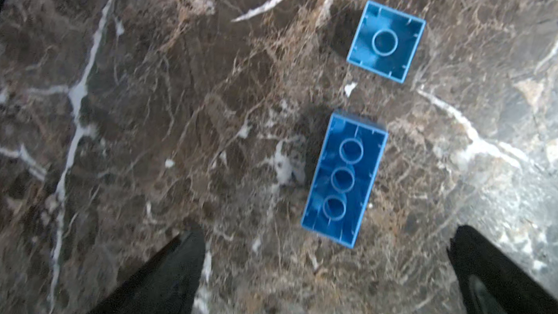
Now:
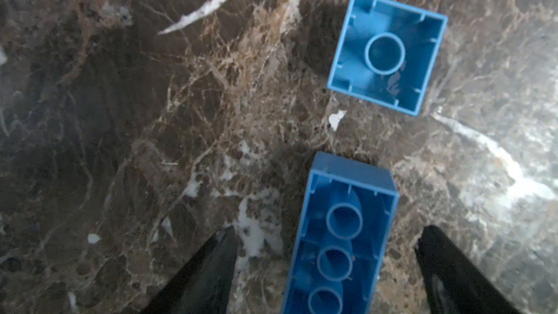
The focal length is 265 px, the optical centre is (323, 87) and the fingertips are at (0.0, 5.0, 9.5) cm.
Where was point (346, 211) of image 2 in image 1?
[352, 144]
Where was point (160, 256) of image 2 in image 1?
[216, 180]
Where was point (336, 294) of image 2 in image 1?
[341, 201]
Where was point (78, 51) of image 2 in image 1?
[174, 29]
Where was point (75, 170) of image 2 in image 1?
[162, 112]
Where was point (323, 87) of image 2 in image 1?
[342, 65]
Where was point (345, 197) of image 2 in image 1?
[353, 135]
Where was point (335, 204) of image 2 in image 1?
[345, 139]
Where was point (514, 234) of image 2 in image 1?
[470, 180]
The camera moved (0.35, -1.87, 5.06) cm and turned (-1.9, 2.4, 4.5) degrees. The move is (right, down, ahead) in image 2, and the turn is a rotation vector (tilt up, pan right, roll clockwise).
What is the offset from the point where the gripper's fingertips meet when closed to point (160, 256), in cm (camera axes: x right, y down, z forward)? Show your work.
In image 1: (216, 180)
Lens distortion: small
Corrected for the turn = (216, 180) rotated by (1.9, -2.4, -4.5) degrees = (212, 180)
Shift in y = 180 - 256 = -76 px
Pixels from centre = 180 - 87 = 93 px
Depth = (focal length * move down - pixels from centre * move ahead) / shift = (265 * (-1.87) - 93 * 5.06) / (-76) = (-495.55 - 470.58) / (-76) = -966.13 / (-76) = 12.7 cm
Right of the camera ~ -7.8 cm
Down from the camera ~ 7.6 cm
Offset = (right, down, depth) - fingertips = (-7.8, 7.6, 12.7) - (0.0, 5.0, 9.5) = (-7.8, 2.6, 3.2) cm
Is that point where the fingertips would close? no
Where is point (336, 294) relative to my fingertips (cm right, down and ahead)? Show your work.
In image 1: (341, 201)
Lens distortion: small
Corrected for the turn = (341, 201) rotated by (1.9, -2.4, -4.5) degrees = (338, 189)
Shift in y = 189 - 294 = -105 px
Pixels from centre = 189 - 87 = 102 px
Depth = (focal length * move down - pixels from centre * move ahead) / shift = (265 * (-1.87) - 102 * 5.06) / (-105) = (-495.55 - 516.12) / (-105) = -1011.67 / (-105) = 9.6 cm
Right of the camera ~ 0.5 cm
Down from the camera ~ 7.0 cm
Offset = (right, down, depth) - fingertips = (0.5, 7.0, 9.6) - (0.0, 5.0, 9.5) = (0.5, 2.0, 0.1) cm
Is that point where the fingertips would close? no
